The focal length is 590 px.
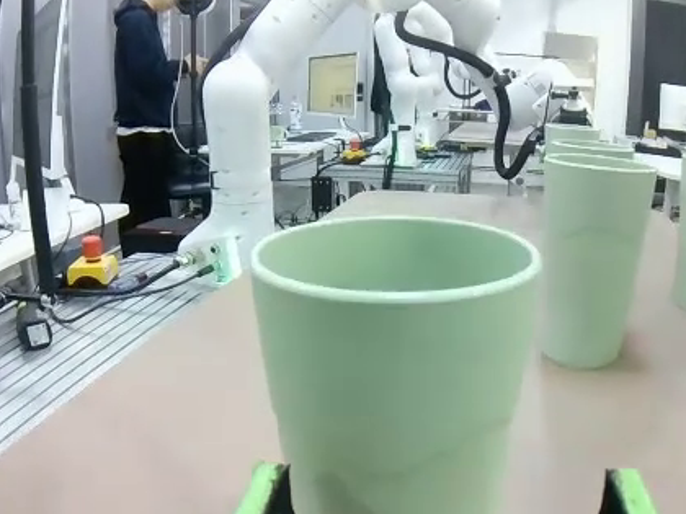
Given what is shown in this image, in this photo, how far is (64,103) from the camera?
3611 millimetres

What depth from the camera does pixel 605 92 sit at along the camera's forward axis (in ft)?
16.508

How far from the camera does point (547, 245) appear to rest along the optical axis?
0.433 meters

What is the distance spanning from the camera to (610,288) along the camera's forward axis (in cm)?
40.4

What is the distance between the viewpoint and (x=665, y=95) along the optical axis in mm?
4026

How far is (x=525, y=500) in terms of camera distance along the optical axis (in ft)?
0.943

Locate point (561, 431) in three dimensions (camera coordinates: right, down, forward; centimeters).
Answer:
(14.2, 11.3, 35.0)

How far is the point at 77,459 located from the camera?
13.27 inches

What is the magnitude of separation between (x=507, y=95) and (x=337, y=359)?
0.983 m

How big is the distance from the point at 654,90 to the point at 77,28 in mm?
4930

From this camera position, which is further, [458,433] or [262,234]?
[262,234]

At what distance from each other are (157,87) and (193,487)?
8.679 ft

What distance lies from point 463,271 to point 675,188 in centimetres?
177.0

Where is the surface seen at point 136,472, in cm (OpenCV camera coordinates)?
(-12.9, 12.8, 32.5)

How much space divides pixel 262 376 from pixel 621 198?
29.9 centimetres

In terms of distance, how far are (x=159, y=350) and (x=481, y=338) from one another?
1.341ft

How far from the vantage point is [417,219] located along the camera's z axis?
217mm

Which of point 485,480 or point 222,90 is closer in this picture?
point 485,480

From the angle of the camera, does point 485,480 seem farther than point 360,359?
Yes

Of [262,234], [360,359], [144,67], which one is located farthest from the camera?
[144,67]

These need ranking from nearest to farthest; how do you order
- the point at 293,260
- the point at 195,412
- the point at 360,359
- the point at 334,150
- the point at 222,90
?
the point at 360,359
the point at 293,260
the point at 195,412
the point at 222,90
the point at 334,150

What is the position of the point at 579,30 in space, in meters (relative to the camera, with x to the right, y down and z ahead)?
(2.173, -2.209, 4.962)

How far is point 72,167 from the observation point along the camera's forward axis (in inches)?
147.99
